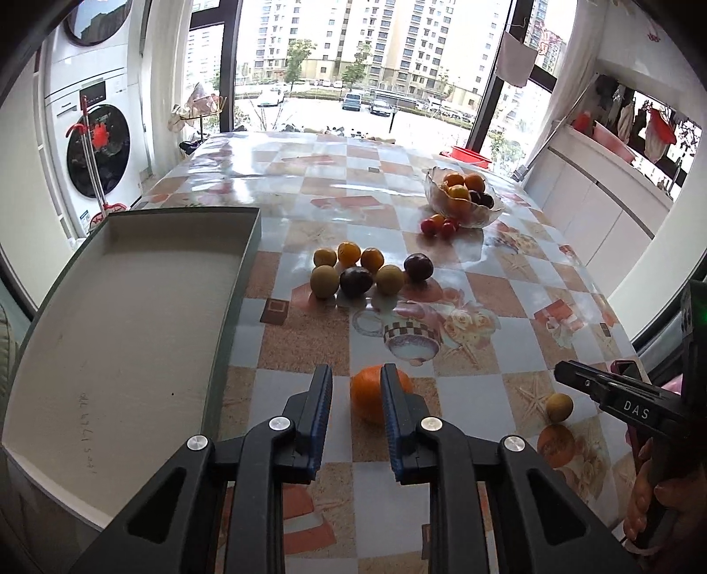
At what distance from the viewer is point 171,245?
241 mm

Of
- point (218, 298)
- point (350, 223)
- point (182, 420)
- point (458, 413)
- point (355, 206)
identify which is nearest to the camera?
point (182, 420)

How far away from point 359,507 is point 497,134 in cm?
243.6

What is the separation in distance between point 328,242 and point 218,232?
121mm

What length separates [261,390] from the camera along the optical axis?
0.558 feet

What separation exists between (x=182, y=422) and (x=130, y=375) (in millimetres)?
61

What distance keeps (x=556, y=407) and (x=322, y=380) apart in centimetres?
20.7

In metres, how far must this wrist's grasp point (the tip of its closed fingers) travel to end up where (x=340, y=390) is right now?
0.06

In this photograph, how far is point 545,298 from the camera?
29.2 cm

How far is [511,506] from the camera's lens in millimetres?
45

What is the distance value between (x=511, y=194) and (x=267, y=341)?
59.8 cm

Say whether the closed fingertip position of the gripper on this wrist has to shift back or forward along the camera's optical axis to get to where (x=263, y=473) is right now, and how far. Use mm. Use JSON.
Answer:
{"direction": "back", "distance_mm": 75}

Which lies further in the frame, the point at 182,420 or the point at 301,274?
the point at 301,274

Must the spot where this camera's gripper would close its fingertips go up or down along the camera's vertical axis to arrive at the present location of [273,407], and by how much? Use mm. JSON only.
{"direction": "down", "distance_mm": 35}

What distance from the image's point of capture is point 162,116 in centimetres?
105.0

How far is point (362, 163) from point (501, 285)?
0.34 metres

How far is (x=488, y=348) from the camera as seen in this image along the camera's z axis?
0.23 m

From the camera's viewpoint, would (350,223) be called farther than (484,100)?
No

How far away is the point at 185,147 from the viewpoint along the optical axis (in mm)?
1245

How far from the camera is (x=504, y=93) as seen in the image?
1.35m

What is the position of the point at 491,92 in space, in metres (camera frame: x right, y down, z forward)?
(0.911, -1.420, 1.265)

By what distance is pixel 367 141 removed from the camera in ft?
1.84

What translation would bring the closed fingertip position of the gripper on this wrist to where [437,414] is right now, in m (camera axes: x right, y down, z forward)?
(0.059, 0.046, 0.048)

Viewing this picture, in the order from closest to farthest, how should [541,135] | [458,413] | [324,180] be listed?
[458,413] → [324,180] → [541,135]

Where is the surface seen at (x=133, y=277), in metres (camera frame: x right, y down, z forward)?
(-0.222, -0.025, 0.205)

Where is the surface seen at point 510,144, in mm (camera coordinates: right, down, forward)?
(1249, -1276, 1681)

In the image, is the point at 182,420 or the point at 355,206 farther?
the point at 355,206
